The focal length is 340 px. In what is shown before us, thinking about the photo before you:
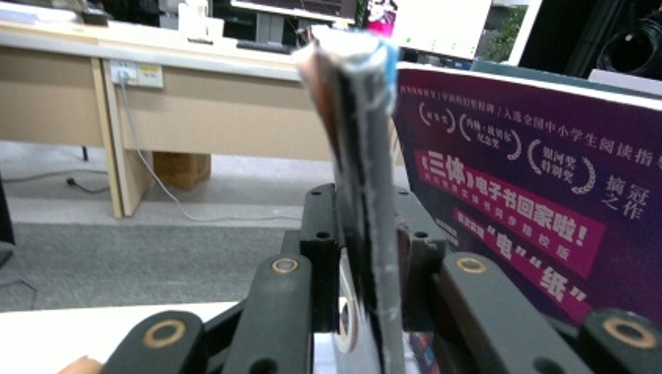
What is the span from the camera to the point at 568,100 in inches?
4.42

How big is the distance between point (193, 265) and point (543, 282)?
134.0 cm

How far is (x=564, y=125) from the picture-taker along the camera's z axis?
0.383ft

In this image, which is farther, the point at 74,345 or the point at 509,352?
the point at 74,345

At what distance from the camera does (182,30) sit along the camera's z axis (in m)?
1.479

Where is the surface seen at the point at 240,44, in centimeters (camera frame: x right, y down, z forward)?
(-39.5, -62.0, 147.4)

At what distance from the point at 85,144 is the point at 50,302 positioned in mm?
596

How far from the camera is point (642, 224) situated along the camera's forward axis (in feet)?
0.320

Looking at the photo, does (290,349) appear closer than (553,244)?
Yes

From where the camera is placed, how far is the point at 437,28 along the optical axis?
1.725 meters

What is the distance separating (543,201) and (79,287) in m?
1.388

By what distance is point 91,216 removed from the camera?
4.728ft

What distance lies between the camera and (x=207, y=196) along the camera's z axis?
1758 mm

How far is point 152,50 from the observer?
1197mm

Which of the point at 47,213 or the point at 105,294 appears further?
the point at 47,213

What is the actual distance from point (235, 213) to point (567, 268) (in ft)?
5.349

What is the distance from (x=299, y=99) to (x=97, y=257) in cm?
97.7

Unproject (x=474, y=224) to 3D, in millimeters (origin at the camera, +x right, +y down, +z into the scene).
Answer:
(81, 21, 190)

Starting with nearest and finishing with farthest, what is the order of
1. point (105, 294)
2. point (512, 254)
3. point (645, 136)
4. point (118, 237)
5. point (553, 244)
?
point (645, 136)
point (553, 244)
point (512, 254)
point (105, 294)
point (118, 237)

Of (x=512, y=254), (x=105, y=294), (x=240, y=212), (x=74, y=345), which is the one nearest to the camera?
(x=512, y=254)

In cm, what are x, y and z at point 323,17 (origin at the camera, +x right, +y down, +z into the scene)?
(-3.9, -83.3, 166.8)

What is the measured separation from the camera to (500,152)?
0.502 ft

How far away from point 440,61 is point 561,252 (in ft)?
6.220
